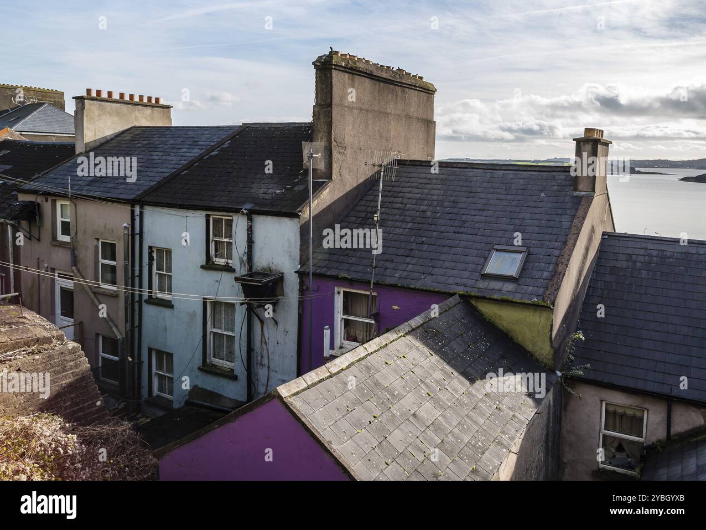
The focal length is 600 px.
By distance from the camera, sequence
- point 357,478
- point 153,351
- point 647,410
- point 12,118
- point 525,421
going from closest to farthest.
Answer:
point 357,478
point 525,421
point 647,410
point 153,351
point 12,118

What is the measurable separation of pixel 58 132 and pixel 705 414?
33.1m

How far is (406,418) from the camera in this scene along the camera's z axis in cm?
803

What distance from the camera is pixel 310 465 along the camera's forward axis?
6961 mm

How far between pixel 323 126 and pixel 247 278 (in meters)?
4.30

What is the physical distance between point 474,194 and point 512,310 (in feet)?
13.1

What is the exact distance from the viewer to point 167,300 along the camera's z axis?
17120mm

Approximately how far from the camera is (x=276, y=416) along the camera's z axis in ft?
23.6

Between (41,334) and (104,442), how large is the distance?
92.7 inches

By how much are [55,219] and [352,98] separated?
425 inches

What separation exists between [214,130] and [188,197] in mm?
4718

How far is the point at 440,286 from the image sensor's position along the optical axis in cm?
1255

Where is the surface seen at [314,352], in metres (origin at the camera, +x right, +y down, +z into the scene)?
(-0.92, 2.09, 14.29)

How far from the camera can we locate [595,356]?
12528mm

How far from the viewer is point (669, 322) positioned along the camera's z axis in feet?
41.5

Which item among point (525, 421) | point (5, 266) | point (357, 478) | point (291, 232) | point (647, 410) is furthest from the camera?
point (5, 266)

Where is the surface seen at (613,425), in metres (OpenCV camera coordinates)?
(5.34, 3.29, 12.28)

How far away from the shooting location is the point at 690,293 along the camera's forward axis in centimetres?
1307

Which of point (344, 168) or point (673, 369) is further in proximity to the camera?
point (344, 168)

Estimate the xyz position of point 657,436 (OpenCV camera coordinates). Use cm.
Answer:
(594, 334, 1168)

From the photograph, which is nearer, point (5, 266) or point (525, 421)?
point (525, 421)

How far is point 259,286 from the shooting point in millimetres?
14146

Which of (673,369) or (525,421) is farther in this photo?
(673,369)
